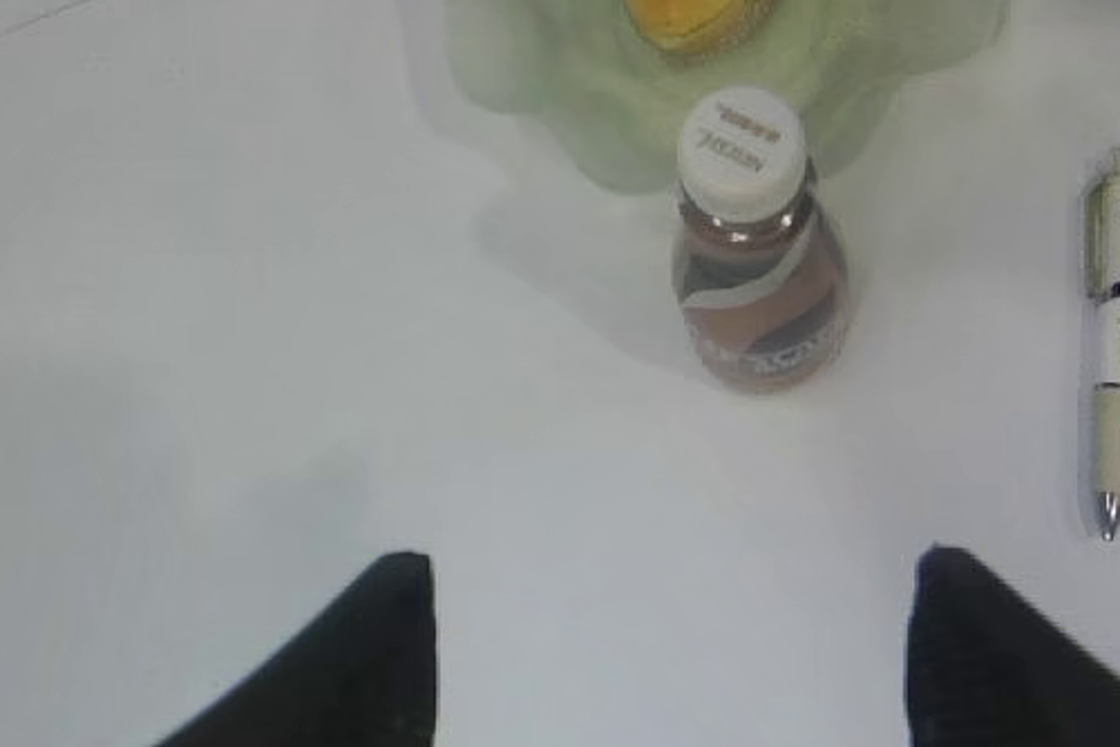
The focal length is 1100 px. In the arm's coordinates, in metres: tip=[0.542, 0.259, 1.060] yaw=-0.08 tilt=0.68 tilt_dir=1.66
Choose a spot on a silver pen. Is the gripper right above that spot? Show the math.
Silver pen: at (1112, 202)
Going straight down, the gripper lands at: (766, 670)
Gap right in the picture ≈ 0.131 m
Gap up in the picture ≈ 0.168 m
Picture right, in the arm's axes = (cos(yaw), sin(yaw)) = (cos(-0.08), sin(-0.08)) = (0.997, -0.080)
Picture up, in the arm's axes = (-sin(yaw), cos(yaw)) = (0.080, 0.997)
Move = gap right × picture right + gap up × picture up = 0.131 × (0.997, -0.080) + 0.168 × (0.080, 0.997) = (0.144, 0.157) m
Goal = tip + move = (0.542, 0.259) + (0.144, 0.157) = (0.686, 0.416) m
Length of the move = √(0.144² + 0.157²) = 0.213 m
Lined up (within 0.02 m)? 0.213 ≥ 0.02, so no
